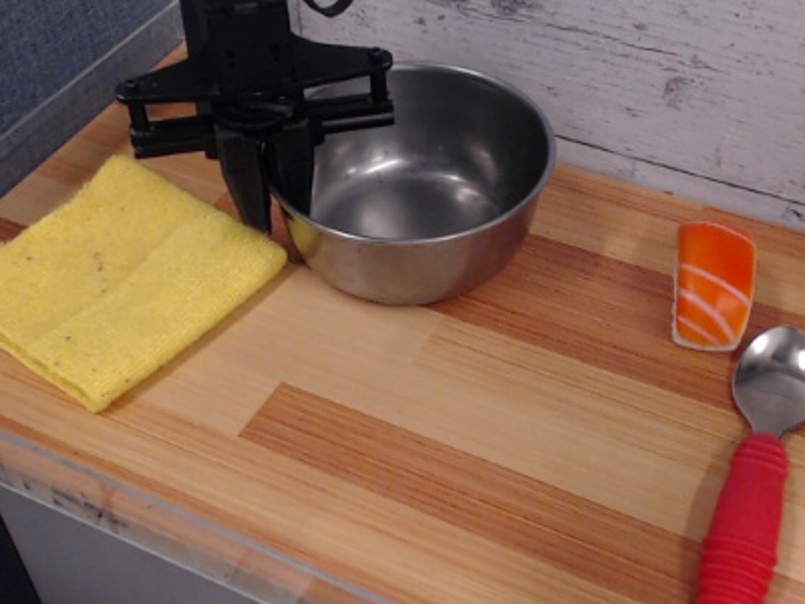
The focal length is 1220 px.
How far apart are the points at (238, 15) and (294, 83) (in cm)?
3.5
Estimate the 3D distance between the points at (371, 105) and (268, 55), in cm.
4.9
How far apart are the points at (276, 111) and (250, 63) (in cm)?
3.1
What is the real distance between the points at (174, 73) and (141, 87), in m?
0.01
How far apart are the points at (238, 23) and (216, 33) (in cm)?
0.9
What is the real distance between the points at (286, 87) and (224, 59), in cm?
2.6
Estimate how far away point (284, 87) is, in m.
0.45
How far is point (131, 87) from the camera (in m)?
0.45
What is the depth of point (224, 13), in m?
0.43
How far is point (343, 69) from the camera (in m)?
0.46
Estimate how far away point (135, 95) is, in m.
0.45
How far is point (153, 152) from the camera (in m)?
0.47
